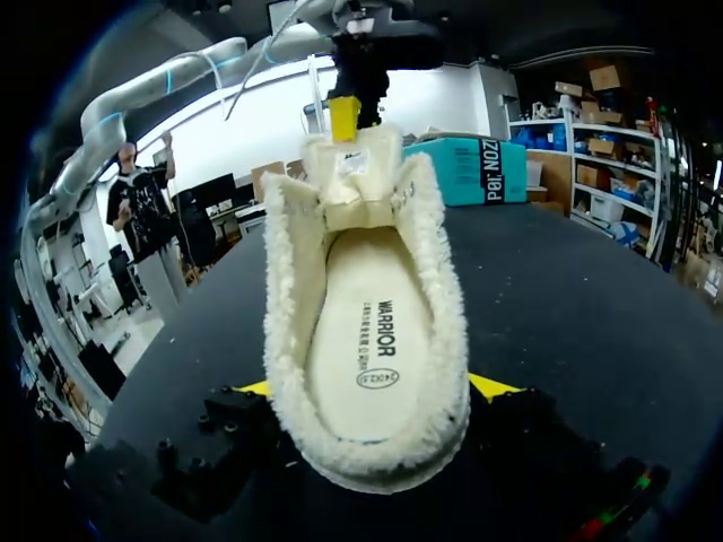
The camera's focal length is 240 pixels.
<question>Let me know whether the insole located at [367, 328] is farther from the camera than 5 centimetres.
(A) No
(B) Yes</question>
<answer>B</answer>
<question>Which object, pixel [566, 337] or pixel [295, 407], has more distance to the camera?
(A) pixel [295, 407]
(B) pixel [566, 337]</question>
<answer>B</answer>
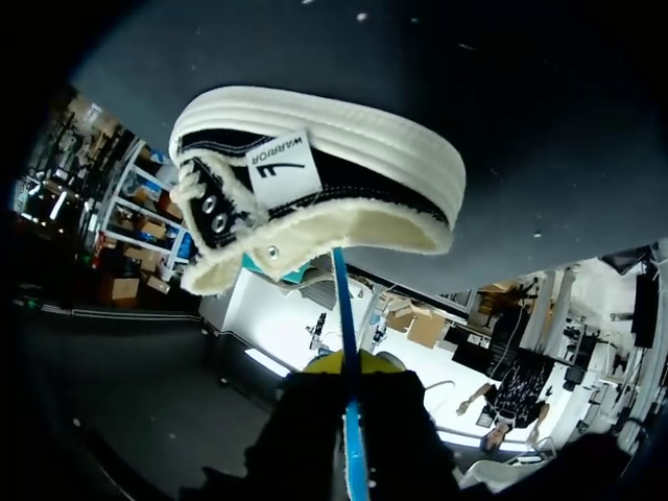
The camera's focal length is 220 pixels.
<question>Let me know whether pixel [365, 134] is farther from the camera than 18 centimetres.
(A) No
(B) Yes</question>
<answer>A</answer>
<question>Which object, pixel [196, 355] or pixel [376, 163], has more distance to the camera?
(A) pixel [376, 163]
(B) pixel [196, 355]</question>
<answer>B</answer>
